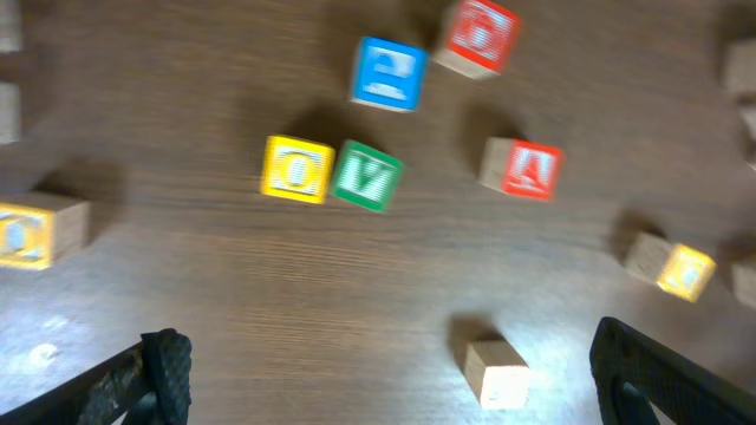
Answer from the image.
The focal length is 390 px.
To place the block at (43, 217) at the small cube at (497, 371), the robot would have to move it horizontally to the right in the image.
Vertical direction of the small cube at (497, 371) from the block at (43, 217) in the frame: down
